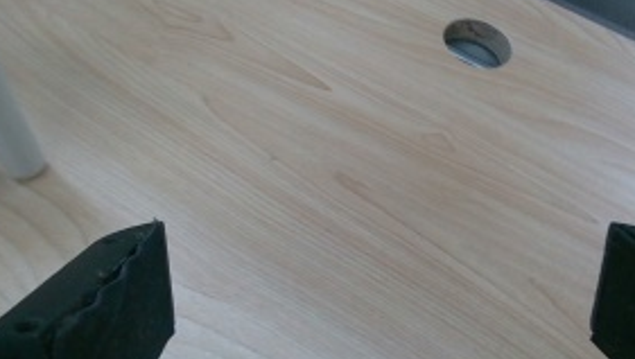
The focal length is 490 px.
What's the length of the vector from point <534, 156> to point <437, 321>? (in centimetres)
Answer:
13cm
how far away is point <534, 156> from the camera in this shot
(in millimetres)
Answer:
295mm
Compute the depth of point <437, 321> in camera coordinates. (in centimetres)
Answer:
23cm
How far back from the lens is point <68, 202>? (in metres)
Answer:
0.25m
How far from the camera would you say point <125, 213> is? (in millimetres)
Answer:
245mm
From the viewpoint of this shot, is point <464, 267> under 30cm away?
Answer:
Yes
